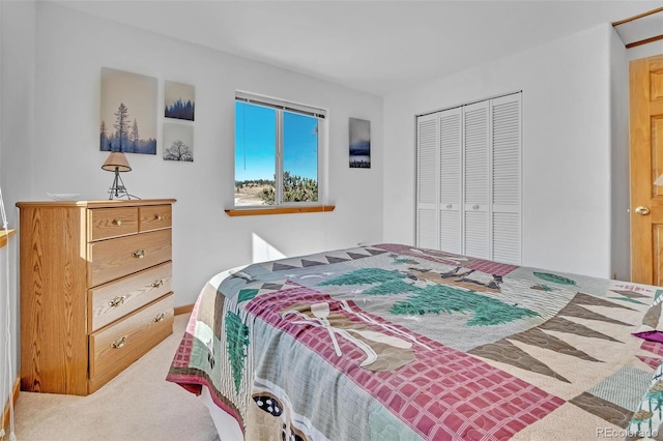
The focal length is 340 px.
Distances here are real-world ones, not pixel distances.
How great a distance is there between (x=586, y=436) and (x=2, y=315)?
2.22 metres

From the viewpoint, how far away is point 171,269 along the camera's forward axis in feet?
9.09

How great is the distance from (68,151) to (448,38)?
10.8 feet

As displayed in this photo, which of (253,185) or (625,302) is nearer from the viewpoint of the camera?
(625,302)

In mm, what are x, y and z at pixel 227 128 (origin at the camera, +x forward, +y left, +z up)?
(3381, 1040, 916)

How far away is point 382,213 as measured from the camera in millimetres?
4867

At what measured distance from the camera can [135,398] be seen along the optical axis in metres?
1.87

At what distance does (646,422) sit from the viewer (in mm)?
495

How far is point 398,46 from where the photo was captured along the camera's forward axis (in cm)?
321

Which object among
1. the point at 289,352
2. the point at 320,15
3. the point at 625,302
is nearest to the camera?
the point at 289,352

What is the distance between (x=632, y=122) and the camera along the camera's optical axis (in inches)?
114

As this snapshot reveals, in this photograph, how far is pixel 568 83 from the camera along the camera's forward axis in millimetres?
3037

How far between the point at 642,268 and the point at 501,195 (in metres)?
1.28

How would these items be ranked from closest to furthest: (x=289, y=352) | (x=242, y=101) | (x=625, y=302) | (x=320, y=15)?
(x=289, y=352), (x=625, y=302), (x=320, y=15), (x=242, y=101)

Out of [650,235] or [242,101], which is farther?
[242,101]

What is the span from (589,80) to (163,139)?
3.72 m

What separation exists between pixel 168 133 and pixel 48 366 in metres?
1.93

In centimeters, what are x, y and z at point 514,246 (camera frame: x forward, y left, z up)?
(347, -188, -27)

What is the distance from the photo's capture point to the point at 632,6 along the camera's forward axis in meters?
2.57

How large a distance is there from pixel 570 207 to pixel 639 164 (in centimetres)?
61

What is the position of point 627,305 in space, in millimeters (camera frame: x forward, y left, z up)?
(1187, -1037, -300)

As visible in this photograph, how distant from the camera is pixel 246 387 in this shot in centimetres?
116

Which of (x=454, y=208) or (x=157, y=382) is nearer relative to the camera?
(x=157, y=382)
